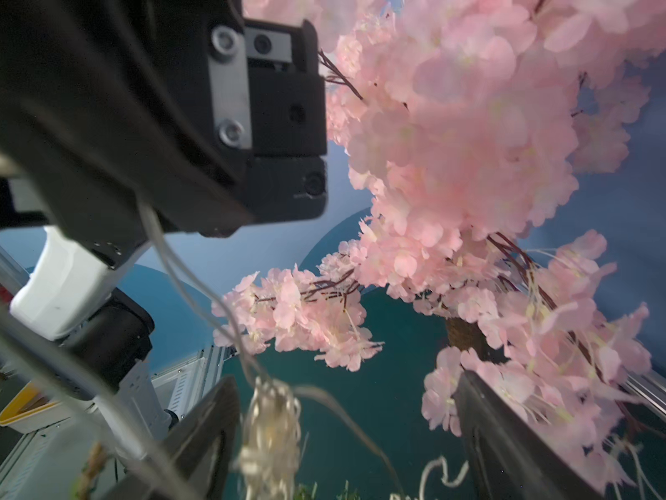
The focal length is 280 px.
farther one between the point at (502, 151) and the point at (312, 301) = the point at (312, 301)
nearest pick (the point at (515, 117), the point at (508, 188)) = the point at (515, 117)
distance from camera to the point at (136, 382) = 39.2 cm
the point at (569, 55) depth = 13.1 cm
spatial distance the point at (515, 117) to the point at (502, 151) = 2.1 cm
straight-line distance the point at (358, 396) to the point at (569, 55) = 58.6 cm
